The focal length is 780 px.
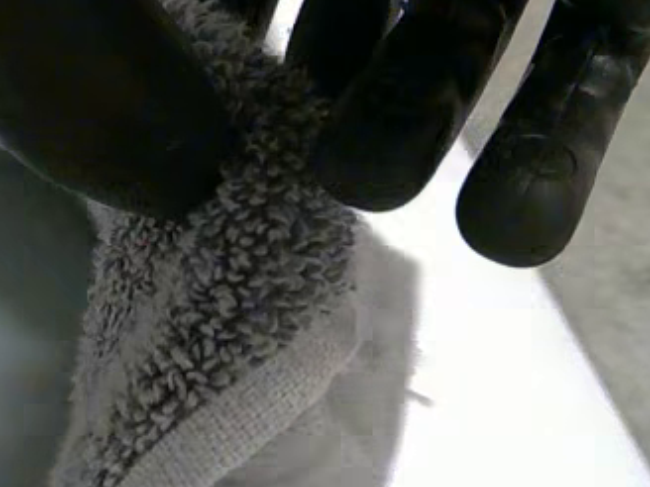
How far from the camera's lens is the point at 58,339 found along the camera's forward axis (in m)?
0.248

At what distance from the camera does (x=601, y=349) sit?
63.7 cm

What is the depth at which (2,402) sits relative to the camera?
223 millimetres

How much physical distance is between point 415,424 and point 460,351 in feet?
0.311

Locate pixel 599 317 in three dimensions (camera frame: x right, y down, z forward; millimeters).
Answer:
(218, 60, 638)

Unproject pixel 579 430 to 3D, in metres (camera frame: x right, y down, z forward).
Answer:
(0.176, 0.130, 0.549)

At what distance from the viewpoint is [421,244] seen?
51.3 cm

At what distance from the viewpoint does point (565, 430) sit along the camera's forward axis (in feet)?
1.742

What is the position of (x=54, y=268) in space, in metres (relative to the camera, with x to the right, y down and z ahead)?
(-0.092, 0.008, 0.260)

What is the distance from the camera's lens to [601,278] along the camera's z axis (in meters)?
0.638

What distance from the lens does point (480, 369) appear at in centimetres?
48.0

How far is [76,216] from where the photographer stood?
0.914 feet

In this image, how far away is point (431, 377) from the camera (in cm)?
42.7
